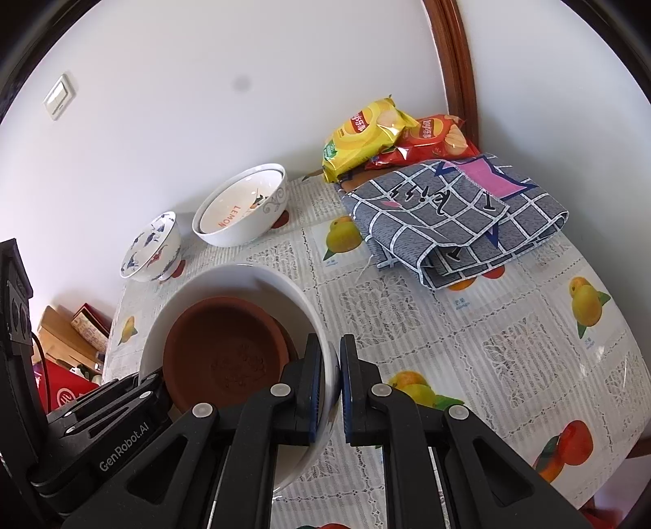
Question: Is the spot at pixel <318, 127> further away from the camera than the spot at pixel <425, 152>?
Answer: Yep

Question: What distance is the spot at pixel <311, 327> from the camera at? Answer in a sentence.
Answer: Seen from the camera, the spot at pixel <311, 327> lies at a depth of 116 mm.

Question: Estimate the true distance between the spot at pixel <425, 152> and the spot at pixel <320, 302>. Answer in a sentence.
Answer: The straight-line distance between the spot at pixel <425, 152> and the spot at pixel <320, 302> is 293 mm.

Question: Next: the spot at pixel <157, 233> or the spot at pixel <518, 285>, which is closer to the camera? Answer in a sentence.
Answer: Between the spot at pixel <518, 285> and the spot at pixel <157, 233>, the nearer to the camera turns out to be the spot at pixel <518, 285>.

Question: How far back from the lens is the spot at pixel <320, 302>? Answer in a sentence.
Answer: Along the camera's viewing axis, the spot at pixel <320, 302> is 301 mm out.

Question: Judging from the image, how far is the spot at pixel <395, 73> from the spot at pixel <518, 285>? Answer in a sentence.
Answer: The segment joining the spot at pixel <395, 73> and the spot at pixel <518, 285> has a length of 481 mm.

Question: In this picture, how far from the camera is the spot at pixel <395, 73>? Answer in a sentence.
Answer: The spot at pixel <395, 73> sits 390 mm from the camera.

